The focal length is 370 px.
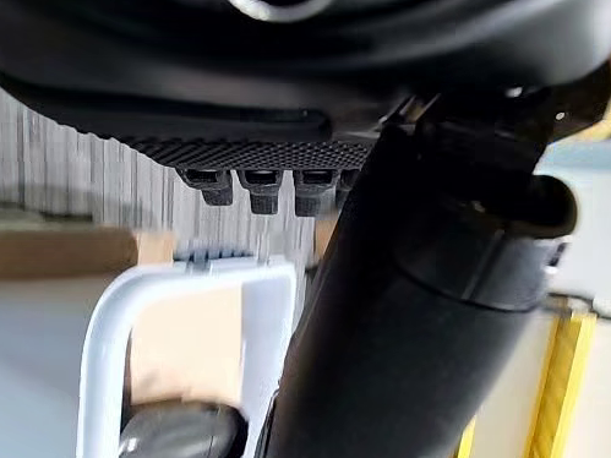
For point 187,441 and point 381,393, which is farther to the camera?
point 187,441

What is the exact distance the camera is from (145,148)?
0.084m

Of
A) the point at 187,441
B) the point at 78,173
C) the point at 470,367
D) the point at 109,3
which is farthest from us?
the point at 78,173

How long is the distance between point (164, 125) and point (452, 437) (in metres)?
0.083

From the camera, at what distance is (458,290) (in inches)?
2.47

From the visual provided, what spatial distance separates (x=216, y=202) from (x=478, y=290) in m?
0.102

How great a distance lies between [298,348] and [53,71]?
0.069 m

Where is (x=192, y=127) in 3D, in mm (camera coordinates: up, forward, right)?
(18, 64, -20)

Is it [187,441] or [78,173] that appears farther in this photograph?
[78,173]

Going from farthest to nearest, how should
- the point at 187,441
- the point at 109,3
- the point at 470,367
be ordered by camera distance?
the point at 187,441, the point at 470,367, the point at 109,3

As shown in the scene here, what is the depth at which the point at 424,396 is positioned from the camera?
2.88 inches

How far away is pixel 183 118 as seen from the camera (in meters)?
0.060

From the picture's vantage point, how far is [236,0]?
48 mm

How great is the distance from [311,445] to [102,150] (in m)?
0.813

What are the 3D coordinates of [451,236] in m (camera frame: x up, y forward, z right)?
(-0.001, 0.061, 0.024)

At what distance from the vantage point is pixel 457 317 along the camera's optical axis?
0.214ft

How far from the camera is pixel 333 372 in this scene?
76 millimetres

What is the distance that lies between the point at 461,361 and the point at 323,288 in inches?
1.15

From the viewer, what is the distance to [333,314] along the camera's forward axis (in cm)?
7.4

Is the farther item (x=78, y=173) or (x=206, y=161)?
(x=78, y=173)

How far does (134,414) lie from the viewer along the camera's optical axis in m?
0.396

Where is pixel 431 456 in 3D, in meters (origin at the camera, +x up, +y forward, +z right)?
(-0.048, 0.078, 0.027)

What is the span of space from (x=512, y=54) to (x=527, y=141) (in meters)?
0.014
